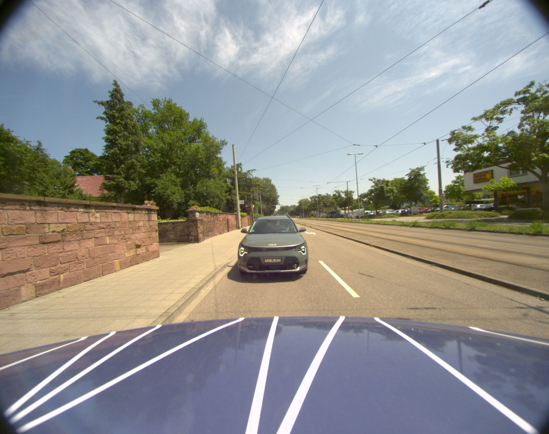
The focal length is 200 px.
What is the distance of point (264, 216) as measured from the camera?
233 ft

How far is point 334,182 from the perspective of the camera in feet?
82.0

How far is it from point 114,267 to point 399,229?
17705 mm

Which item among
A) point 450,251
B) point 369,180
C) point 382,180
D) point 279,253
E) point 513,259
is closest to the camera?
point 279,253

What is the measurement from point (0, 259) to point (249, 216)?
32.1m

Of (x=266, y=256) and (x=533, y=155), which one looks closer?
(x=266, y=256)

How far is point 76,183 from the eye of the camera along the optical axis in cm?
2005

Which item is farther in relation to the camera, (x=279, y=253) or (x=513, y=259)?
(x=513, y=259)

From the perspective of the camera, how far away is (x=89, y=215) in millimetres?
4955

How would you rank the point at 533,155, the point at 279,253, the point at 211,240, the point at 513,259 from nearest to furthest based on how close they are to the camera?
the point at 279,253
the point at 513,259
the point at 211,240
the point at 533,155

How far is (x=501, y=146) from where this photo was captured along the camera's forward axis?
53.2 feet

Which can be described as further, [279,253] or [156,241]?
[156,241]

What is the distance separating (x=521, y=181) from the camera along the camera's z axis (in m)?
22.4

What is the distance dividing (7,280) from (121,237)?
2.58m

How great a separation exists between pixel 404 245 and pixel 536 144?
1616 cm

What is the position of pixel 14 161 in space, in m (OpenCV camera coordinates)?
(-31.34, -6.63, 24.02)

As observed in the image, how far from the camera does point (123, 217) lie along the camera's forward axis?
6055mm

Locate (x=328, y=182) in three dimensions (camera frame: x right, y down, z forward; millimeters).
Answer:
(6907, -4350, 24872)

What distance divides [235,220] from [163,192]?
30.3 feet

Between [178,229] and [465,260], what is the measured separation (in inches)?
536

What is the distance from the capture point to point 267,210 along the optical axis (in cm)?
7648

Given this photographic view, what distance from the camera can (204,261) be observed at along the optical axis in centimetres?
754

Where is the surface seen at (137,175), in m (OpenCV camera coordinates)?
(-10.01, -3.03, 14.50)
